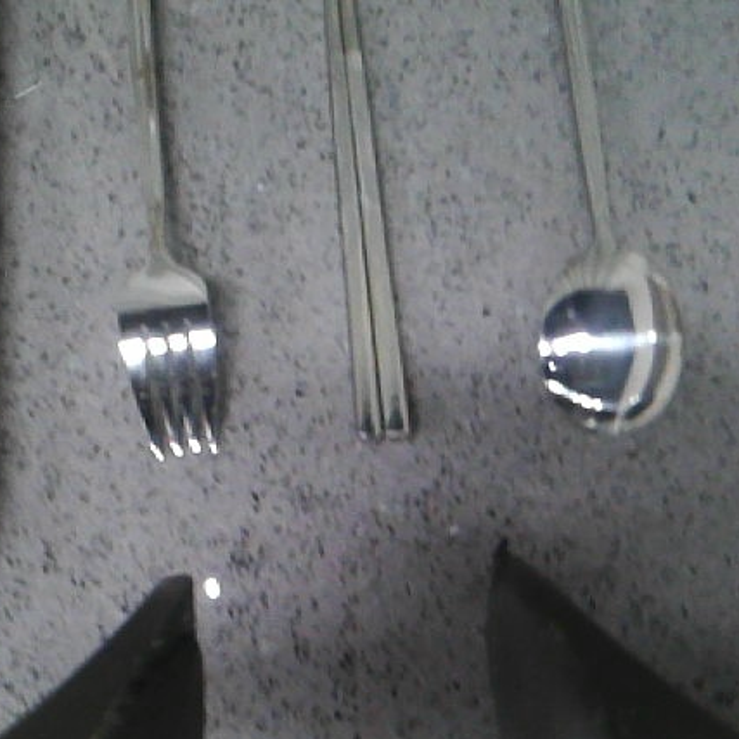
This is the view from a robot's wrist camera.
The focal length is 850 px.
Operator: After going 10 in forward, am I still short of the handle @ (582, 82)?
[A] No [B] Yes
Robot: A
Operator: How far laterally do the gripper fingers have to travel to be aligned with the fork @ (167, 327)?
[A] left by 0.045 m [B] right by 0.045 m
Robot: A
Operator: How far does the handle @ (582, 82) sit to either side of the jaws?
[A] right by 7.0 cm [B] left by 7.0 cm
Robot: A
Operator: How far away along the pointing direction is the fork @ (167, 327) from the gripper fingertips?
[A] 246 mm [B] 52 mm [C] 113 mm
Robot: C
